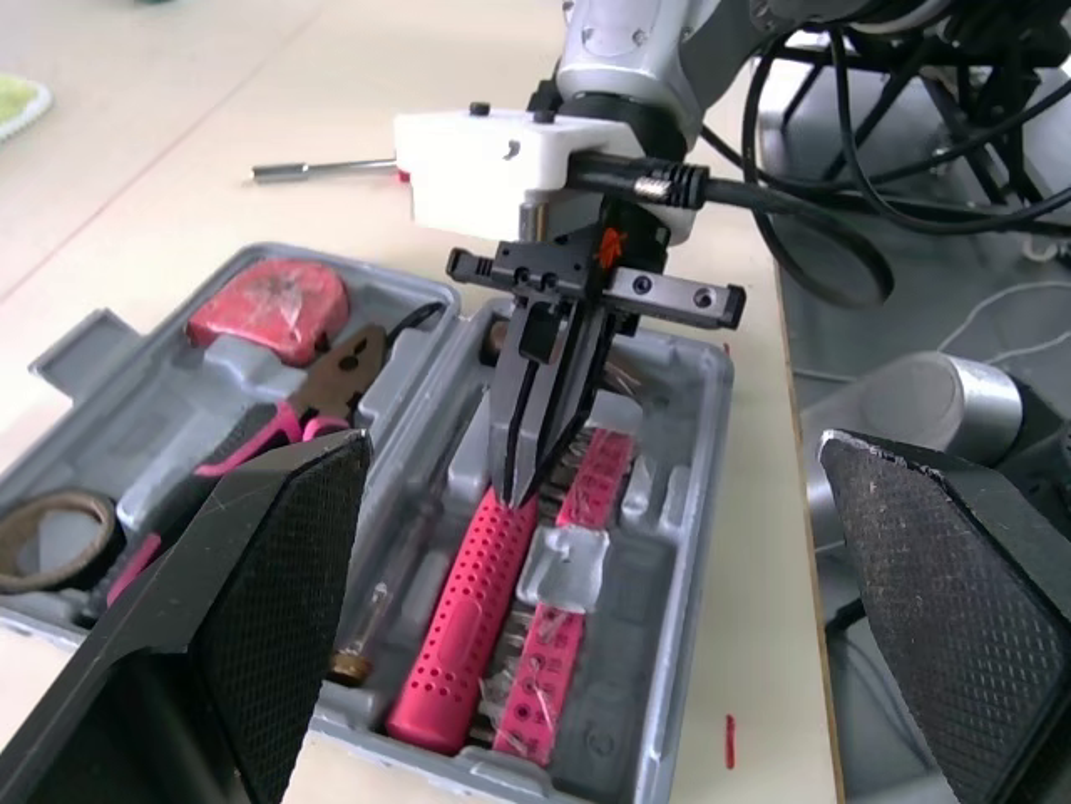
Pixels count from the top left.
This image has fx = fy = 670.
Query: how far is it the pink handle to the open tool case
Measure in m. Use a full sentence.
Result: The open tool case lies at a distance from the pink handle of about 0.08 m.
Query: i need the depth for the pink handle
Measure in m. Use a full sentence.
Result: The camera sees the pink handle at a depth of 0.20 m.
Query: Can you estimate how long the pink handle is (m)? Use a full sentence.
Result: Measured end to end, the pink handle is approximately 0.08 m.
